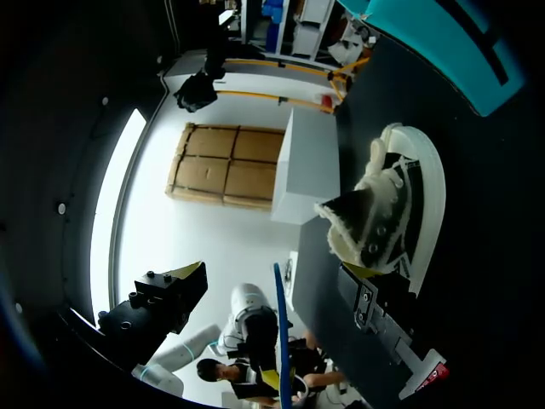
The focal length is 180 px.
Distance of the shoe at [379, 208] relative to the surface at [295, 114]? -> Around 43.7 cm
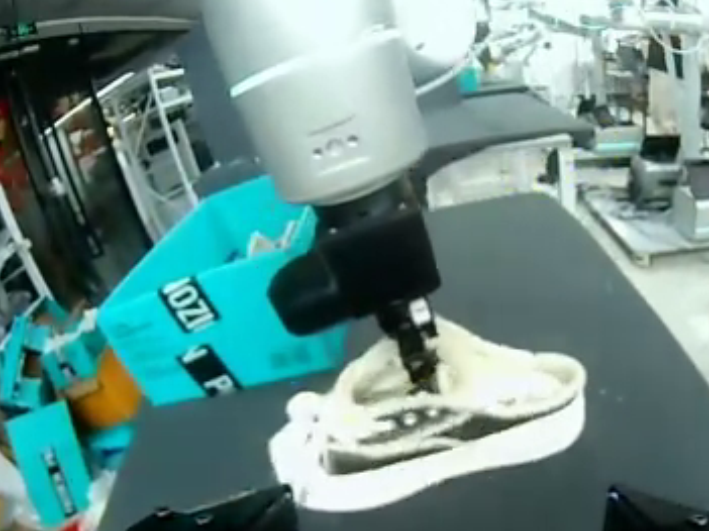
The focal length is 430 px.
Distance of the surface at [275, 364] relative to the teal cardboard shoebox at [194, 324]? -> Around 10.6 cm
